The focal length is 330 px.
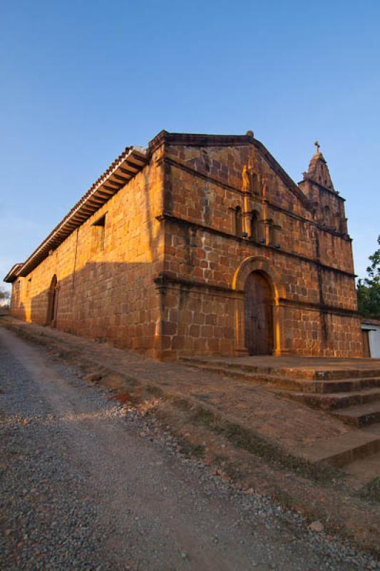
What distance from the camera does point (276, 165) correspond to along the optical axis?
12336 millimetres

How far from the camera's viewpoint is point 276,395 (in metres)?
4.87

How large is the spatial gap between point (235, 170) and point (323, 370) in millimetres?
7425

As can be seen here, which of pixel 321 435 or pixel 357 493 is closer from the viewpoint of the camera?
pixel 357 493

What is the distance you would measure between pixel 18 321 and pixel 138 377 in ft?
69.1

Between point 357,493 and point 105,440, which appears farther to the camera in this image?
point 105,440

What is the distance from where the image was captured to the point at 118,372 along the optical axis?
20.0ft

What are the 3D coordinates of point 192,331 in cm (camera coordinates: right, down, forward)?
(7, 117, 852)

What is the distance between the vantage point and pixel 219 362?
278 inches

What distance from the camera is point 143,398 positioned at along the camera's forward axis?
4.84 m

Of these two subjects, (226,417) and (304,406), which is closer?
(226,417)

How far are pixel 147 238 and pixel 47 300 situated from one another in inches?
467

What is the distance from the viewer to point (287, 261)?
1176 cm

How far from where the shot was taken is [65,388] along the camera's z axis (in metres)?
5.49

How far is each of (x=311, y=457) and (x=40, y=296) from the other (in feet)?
66.7

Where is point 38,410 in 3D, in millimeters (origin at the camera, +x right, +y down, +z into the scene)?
(-1930, 1591, 4250)

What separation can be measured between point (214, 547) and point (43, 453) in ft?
5.93

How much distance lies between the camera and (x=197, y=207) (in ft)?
30.7

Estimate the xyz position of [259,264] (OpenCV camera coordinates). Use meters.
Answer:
(2.23, -0.67, 10.66)

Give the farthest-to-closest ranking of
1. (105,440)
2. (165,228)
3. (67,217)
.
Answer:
(67,217) > (165,228) > (105,440)

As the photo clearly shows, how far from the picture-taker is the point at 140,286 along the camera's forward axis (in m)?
9.09

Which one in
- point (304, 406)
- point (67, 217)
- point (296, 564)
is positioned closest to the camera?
point (296, 564)

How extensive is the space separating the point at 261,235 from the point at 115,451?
9042 millimetres
